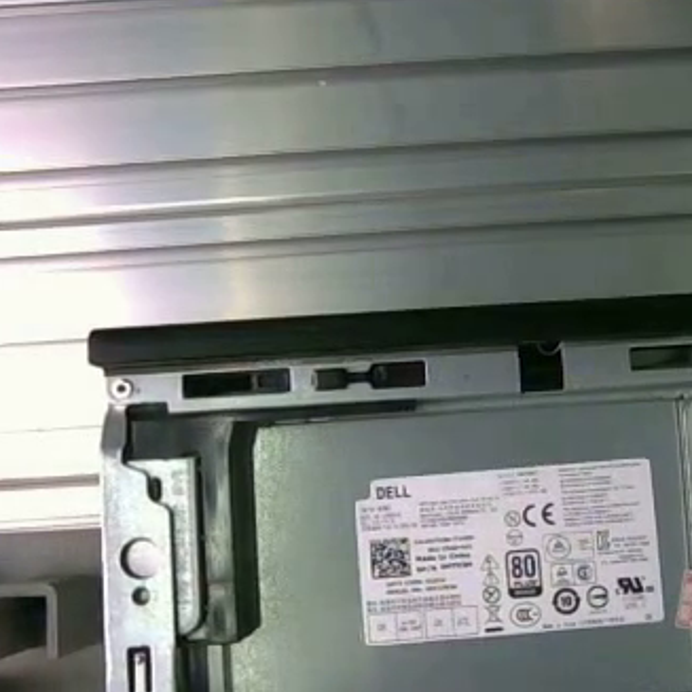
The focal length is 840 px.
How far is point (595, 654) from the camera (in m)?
0.215
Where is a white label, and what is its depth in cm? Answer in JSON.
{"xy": [517, 551], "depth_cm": 21.6}
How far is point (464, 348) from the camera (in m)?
0.209
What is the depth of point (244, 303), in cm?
37.9
